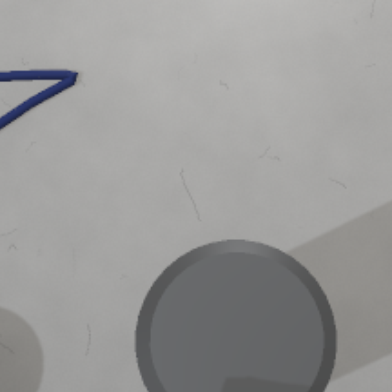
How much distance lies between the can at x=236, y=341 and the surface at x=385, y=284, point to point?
Roughly 0.153 m.
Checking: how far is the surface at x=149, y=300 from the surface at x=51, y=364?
They're about 0.140 m apart.
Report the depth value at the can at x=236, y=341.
About 0.233 m.
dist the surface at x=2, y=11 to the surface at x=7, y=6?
The distance is about 0.003 m.
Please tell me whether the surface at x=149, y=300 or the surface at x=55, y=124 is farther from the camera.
That would be the surface at x=55, y=124.
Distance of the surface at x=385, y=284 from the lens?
About 0.371 m from the camera.
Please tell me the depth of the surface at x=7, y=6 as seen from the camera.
About 0.396 m.
